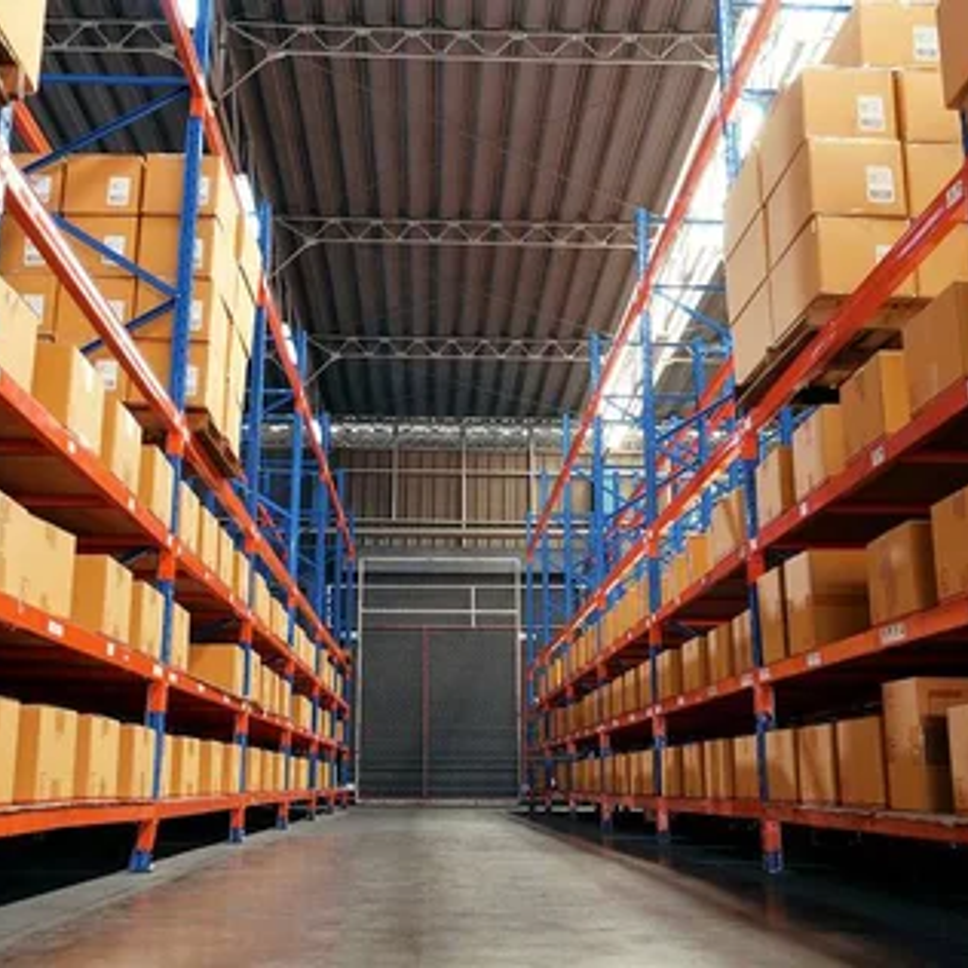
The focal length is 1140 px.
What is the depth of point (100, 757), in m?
5.242
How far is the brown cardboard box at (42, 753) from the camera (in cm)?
448.8
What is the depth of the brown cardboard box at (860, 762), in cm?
496.5
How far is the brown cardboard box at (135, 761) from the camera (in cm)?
584.4
